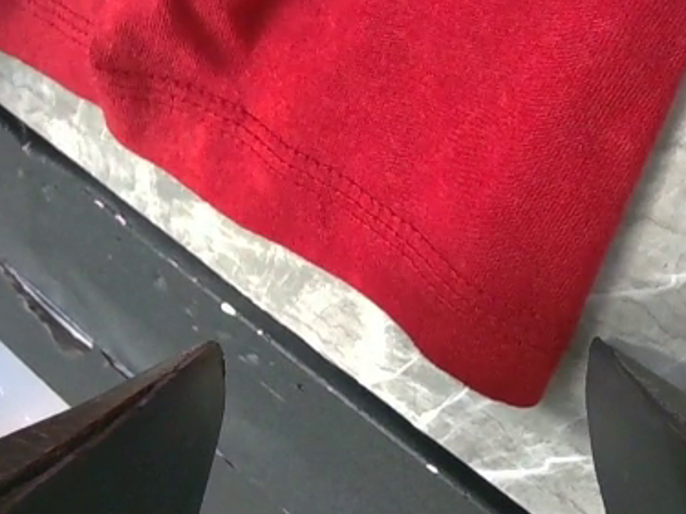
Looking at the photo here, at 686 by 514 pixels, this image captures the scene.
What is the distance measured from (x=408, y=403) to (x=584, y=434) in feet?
0.166

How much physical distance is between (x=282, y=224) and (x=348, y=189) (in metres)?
0.023

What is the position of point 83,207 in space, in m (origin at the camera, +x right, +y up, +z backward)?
(-0.089, 0.017, -0.261)

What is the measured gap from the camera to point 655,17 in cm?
10.9

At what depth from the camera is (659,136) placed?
119 mm

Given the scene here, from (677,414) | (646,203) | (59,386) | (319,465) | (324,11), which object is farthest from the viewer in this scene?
(59,386)

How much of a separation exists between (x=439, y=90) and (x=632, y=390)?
0.068 metres

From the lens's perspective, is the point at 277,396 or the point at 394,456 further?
the point at 277,396

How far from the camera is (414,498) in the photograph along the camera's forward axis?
0.199 meters

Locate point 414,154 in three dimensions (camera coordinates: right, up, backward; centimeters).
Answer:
(1.5, 2.1, -14.9)

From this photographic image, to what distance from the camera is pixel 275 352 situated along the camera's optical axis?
218 mm

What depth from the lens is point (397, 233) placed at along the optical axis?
0.517 ft

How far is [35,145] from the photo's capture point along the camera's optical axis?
10.58 inches

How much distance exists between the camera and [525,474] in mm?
170

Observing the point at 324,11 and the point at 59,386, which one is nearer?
the point at 324,11

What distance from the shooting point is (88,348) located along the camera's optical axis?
29.2 centimetres

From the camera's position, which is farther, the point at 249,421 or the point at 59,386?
the point at 59,386

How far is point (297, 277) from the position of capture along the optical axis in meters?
0.200

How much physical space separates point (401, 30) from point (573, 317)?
2.60 inches

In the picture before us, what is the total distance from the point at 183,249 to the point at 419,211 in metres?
0.105

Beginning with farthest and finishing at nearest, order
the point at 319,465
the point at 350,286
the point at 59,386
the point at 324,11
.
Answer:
the point at 59,386
the point at 319,465
the point at 350,286
the point at 324,11

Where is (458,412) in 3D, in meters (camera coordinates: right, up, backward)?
(0.029, -0.039, -0.178)
